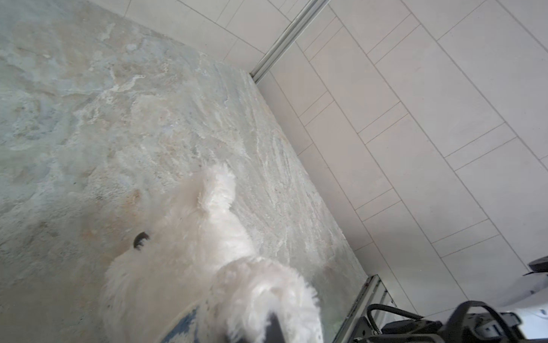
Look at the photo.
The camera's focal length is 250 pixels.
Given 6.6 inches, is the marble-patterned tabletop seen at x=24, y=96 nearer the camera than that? no
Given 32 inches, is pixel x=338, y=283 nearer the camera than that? yes
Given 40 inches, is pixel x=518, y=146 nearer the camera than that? yes
